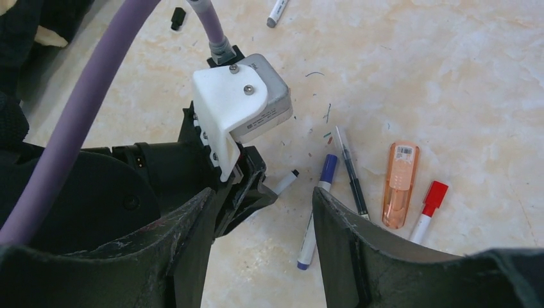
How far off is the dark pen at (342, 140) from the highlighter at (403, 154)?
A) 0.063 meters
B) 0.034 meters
A

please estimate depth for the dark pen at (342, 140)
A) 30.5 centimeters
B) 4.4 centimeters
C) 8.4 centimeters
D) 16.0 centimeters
A

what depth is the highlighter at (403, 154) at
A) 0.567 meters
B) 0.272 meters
B

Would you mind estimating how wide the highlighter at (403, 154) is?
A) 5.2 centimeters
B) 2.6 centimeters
B

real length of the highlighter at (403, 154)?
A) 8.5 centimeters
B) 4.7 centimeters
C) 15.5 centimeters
A

